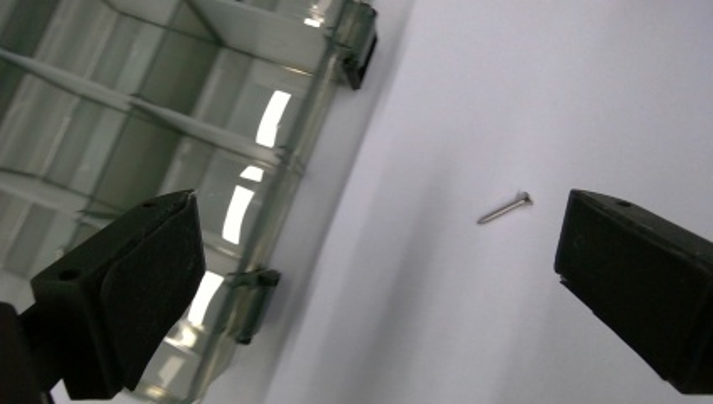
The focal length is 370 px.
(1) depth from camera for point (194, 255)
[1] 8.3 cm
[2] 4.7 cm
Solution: 1
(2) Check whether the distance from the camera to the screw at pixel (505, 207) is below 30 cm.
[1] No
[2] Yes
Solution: 2
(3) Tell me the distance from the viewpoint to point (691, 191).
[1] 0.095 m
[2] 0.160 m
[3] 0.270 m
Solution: 2
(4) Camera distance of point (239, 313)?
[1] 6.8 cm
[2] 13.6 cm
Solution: 2
